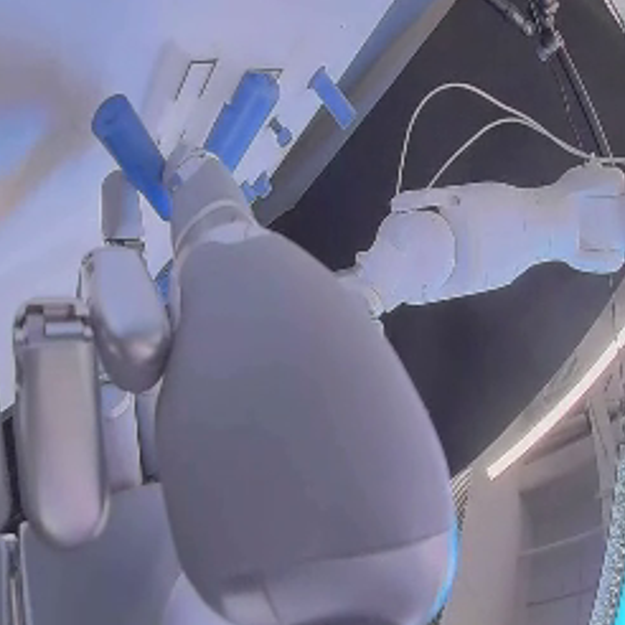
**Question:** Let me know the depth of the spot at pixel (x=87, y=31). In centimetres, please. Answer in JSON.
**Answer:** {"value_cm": 7.7}

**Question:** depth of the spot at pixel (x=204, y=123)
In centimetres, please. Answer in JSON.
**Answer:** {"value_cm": 16.0}

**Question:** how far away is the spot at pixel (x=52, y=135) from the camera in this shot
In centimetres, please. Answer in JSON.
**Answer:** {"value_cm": 9.4}

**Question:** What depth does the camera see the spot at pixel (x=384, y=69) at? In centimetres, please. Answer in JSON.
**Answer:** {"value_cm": 50.9}

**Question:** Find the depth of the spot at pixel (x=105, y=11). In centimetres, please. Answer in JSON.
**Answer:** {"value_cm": 7.7}

